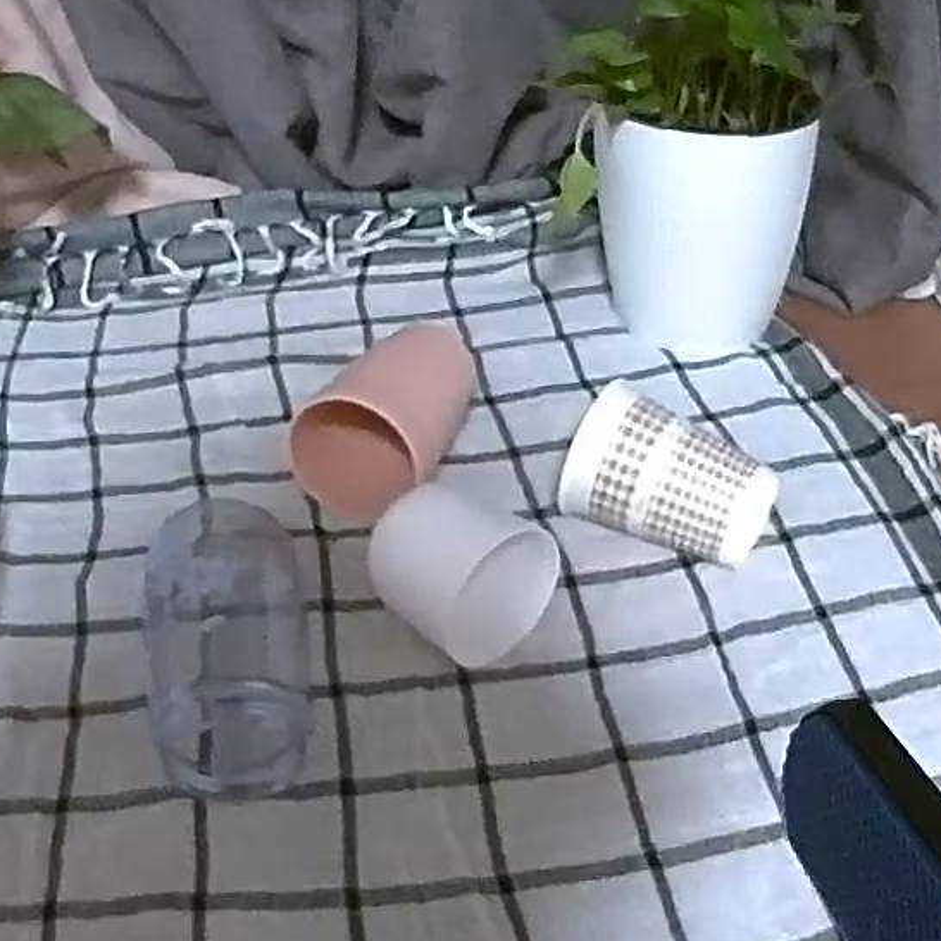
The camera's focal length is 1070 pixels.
> Give the pixel coordinates of a white cup.
<466, 581>
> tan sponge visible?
No.
> Point to the white plant pot, then give the depth in centimeters.
<704, 240>, 59.2 cm
> Find a pink cup. Give the pixel, then the depth in centimeters.
<381, 417>, 56.3 cm
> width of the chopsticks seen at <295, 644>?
Not in view.
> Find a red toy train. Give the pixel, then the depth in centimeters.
Red toy train not found.
